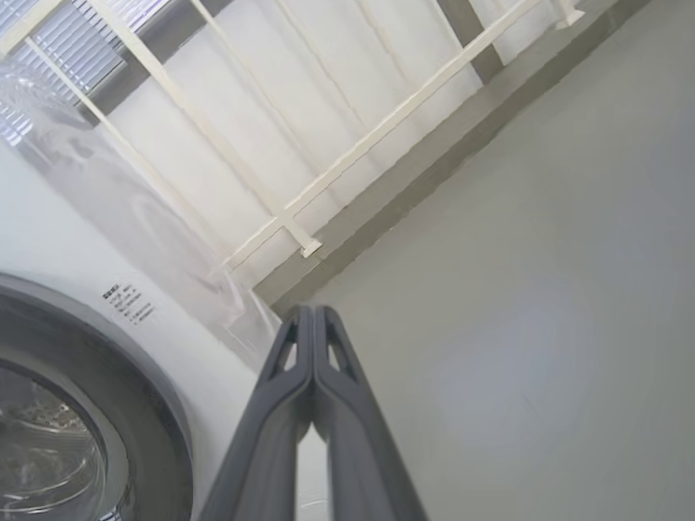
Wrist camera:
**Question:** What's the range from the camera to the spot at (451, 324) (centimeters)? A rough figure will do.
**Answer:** 79

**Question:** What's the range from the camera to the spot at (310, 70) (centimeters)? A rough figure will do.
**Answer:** 116

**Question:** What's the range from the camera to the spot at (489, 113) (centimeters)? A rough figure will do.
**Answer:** 122

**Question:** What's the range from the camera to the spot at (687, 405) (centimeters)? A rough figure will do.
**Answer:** 47

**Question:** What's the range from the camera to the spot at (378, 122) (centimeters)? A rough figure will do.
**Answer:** 126

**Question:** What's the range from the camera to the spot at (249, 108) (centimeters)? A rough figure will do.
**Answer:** 113

